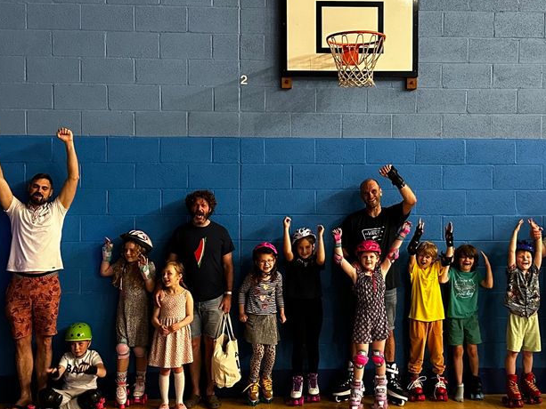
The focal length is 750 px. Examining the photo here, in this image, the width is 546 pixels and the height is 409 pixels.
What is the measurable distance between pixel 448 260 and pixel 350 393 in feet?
5.19

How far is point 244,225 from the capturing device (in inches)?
291

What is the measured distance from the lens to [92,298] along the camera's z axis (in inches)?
287

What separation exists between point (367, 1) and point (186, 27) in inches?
70.9

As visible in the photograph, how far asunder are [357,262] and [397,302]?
0.61 metres

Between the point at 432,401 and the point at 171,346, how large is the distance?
2533 mm

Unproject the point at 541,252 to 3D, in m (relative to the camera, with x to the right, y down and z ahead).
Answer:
(2.59, 0.46, 7.22)

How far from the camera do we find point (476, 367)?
23.7 ft

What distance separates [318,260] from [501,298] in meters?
1.92

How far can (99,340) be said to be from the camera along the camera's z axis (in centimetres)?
727

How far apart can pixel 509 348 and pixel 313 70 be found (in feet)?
10.8

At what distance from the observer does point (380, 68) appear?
7.45 metres

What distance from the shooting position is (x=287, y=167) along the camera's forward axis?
7.44 metres

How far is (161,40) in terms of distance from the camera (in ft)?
24.3

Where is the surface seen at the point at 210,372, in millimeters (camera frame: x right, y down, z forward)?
(-576, 1558, 7020)

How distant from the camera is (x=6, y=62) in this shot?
24.0 feet

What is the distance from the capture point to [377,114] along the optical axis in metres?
7.49

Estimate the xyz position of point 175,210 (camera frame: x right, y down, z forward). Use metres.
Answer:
(-0.95, 0.06, 7.36)
